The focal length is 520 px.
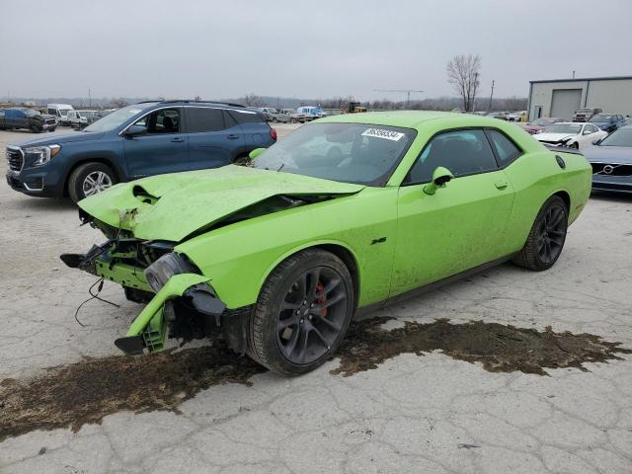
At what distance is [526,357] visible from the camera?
349 cm

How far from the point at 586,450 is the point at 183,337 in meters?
2.13

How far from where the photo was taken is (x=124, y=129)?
8367 mm

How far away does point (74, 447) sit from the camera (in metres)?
2.53

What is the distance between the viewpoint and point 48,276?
16.5 feet

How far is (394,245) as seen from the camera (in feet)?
11.6

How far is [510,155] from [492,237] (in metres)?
0.87

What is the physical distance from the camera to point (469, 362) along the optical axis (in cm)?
342

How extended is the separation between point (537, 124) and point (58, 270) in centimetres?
2772

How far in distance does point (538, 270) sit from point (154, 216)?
3917 millimetres

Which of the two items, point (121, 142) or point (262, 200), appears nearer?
point (262, 200)

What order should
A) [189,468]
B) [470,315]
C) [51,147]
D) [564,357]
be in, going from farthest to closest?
[51,147]
[470,315]
[564,357]
[189,468]

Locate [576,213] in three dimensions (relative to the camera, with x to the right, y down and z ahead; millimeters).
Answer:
(2863, -255, 5699)

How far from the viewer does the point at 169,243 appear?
9.78 feet

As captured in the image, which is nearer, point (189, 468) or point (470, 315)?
point (189, 468)

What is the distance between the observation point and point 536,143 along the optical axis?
5.12 metres

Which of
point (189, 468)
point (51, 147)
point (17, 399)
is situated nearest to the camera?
point (189, 468)

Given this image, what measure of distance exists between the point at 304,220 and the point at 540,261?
10.4 ft

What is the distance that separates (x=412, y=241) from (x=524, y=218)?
1681mm

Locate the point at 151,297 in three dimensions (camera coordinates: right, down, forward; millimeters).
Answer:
(-1118, 413, 3523)

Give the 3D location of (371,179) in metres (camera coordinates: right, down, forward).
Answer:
(0.40, -0.41, 3.68)

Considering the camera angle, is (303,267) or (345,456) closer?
(345,456)

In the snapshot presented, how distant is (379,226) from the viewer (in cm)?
341
